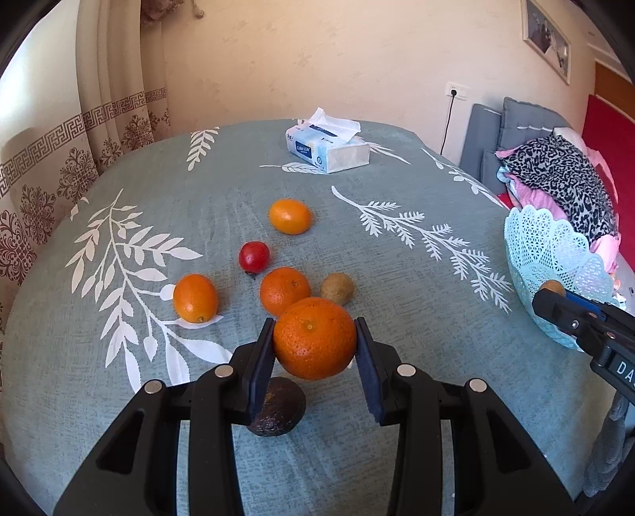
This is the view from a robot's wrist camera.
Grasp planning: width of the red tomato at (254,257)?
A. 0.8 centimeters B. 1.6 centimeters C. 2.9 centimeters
C
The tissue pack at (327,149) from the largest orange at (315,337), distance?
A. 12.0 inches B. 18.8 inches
A
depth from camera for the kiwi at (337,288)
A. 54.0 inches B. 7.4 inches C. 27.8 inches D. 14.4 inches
B
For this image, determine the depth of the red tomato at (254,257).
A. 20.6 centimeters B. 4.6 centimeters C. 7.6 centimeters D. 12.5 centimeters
A
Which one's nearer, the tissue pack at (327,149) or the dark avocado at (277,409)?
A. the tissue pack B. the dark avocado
B
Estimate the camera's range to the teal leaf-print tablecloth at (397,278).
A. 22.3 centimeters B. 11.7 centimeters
A
